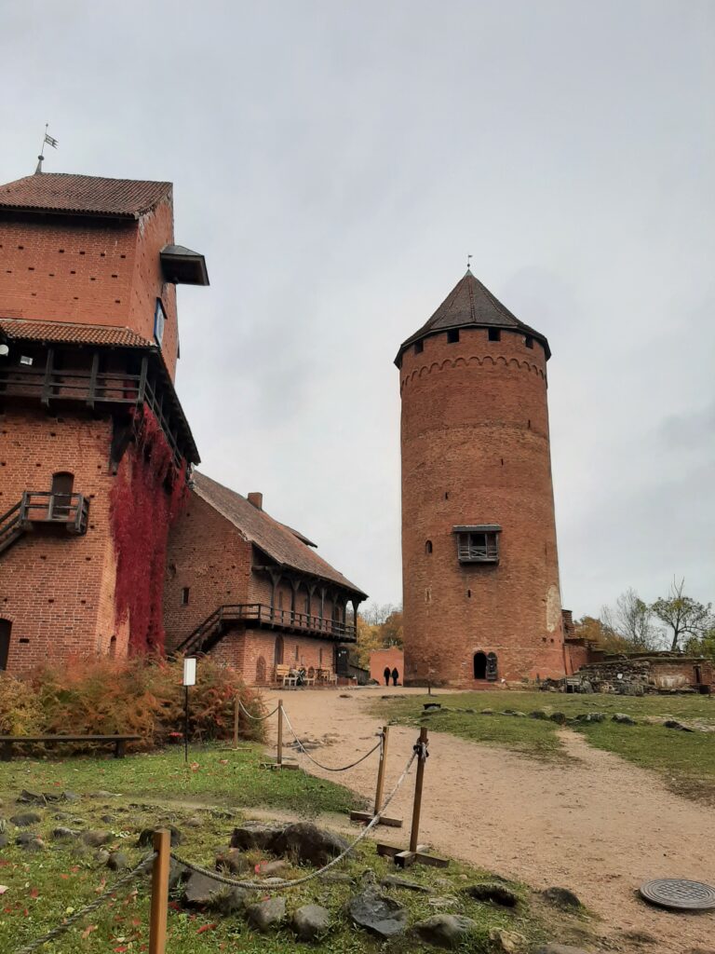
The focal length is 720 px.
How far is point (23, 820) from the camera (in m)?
7.867
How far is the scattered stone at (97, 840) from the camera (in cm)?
714.5
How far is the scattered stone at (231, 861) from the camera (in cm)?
632.4
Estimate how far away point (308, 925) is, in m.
5.344
